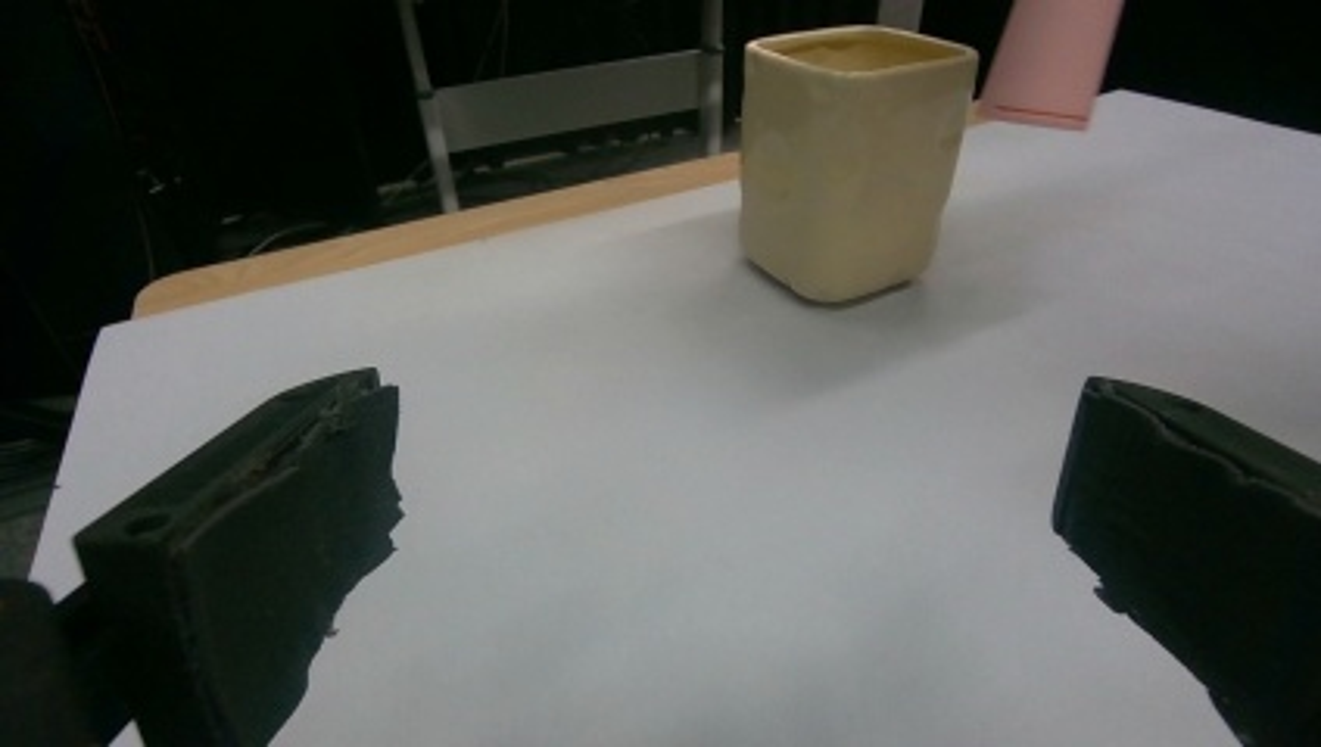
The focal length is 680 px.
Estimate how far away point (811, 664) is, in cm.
18.9
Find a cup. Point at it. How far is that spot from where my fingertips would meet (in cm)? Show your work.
Where the fingertips would meet: at (718, 419), depth ~ 11.4 cm
Cup: at (848, 166), depth ~ 28.6 cm
Forward = object depth - fingertip depth = 28.6 - 11.4 = 17.2 cm
Right of the fingertips ~ 7.0 cm
Down from the fingertips ~ -9.6 cm
Total distance = sqrt(forward**2 + right**2 + down**2) = sqrt(17.2**2 + 7.0**2 + (-9.6)**2) = 20.9 cm
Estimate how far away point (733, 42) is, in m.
2.26
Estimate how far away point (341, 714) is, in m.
0.18
